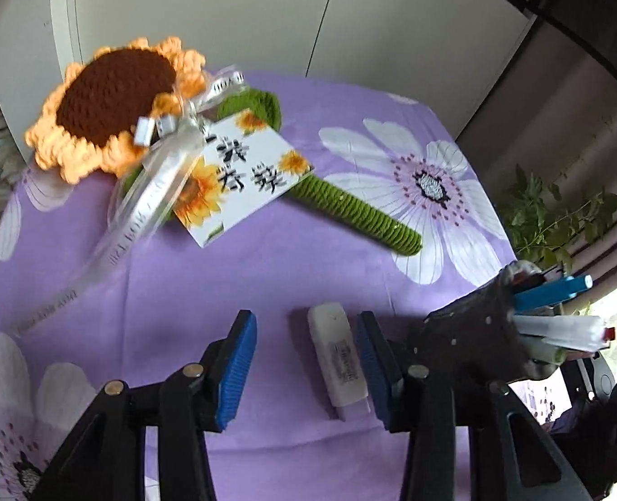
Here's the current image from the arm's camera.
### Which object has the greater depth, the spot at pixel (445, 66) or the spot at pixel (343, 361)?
the spot at pixel (445, 66)

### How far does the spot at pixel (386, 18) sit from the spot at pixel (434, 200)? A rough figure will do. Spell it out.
forty-five centimetres

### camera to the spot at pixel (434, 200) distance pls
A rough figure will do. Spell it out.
twenty-eight centimetres

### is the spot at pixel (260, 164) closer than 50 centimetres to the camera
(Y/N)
Y

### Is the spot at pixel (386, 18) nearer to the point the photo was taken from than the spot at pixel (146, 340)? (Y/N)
N

